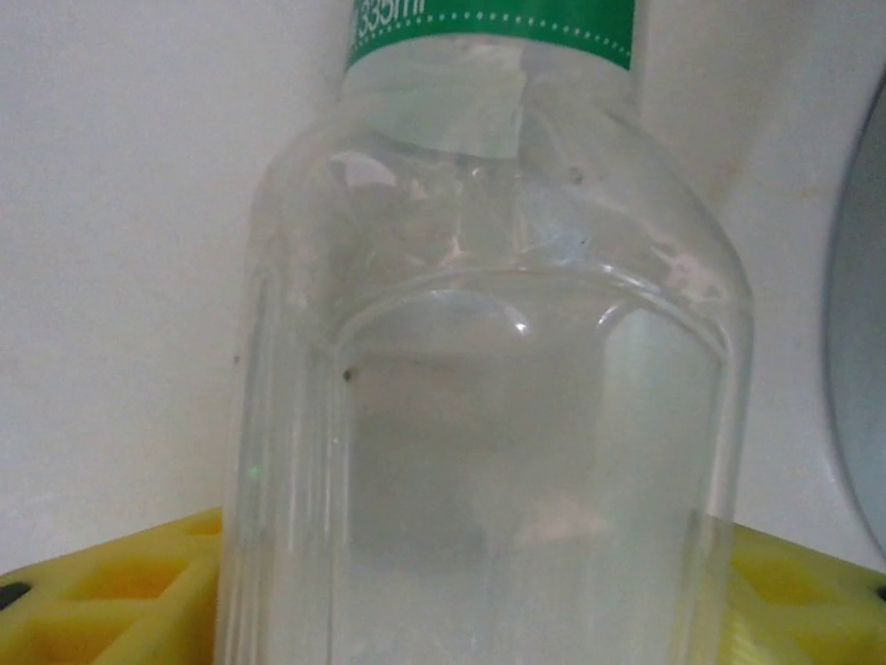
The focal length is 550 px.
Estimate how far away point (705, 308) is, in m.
0.109
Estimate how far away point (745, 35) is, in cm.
11.0
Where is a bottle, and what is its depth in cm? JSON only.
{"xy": [475, 546], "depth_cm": 6.3}
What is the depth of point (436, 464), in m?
0.067
